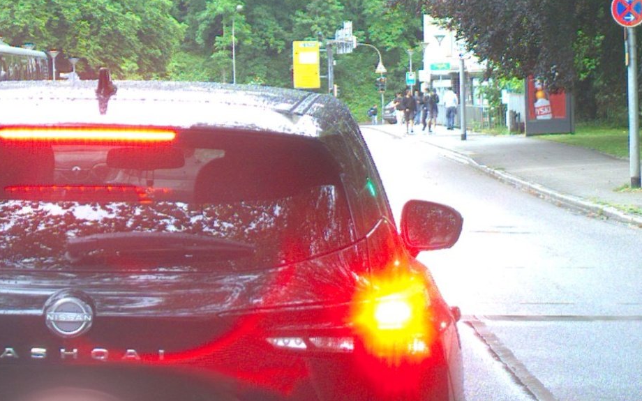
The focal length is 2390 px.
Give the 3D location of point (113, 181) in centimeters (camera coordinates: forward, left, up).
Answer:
(514, 45, 4)

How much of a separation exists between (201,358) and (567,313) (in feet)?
45.0

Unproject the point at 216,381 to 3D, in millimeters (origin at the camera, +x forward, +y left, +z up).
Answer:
(5171, 226, -388)

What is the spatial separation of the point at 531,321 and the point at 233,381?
41.5 feet

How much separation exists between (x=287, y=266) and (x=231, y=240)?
0.23 m

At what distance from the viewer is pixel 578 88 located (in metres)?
69.6

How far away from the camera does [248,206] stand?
537 cm

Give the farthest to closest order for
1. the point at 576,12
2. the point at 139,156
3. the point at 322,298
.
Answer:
the point at 576,12 → the point at 139,156 → the point at 322,298

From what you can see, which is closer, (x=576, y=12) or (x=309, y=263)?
(x=309, y=263)

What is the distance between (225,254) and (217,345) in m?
0.24

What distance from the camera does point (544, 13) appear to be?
208 ft

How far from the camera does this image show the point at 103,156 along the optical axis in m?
5.46

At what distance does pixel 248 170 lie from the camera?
529 centimetres

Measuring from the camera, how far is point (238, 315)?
519cm

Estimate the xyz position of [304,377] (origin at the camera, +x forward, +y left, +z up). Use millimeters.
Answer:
(5135, 35, -378)

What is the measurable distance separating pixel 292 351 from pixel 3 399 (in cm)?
64

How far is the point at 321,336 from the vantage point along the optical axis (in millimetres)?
5183

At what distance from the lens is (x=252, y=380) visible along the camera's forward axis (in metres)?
5.13

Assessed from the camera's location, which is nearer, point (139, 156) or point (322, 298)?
point (322, 298)

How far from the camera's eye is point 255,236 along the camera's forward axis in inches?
205

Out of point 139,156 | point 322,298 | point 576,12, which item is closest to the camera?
point 322,298

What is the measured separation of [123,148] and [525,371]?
29.6ft
